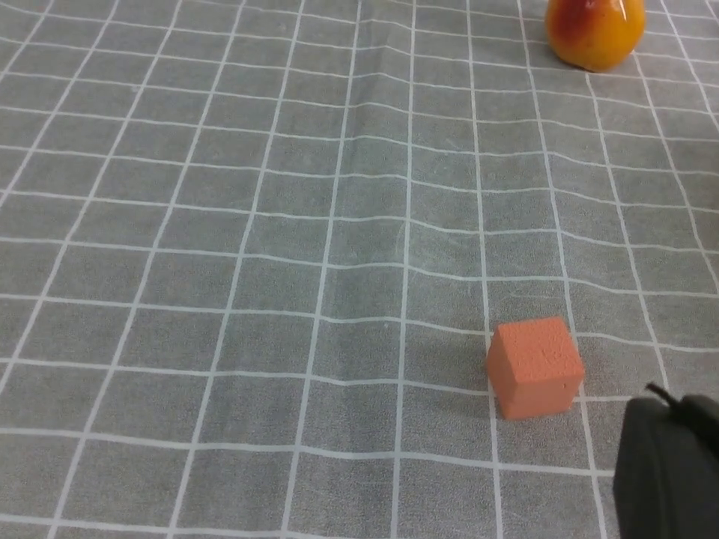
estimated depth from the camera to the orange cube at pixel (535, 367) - 12.5 inches.
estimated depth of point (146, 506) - 11.9 inches.
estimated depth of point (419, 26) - 22.7 inches.
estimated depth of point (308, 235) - 16.3 inches.
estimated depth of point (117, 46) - 21.1 inches.
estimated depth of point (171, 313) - 14.6 inches.
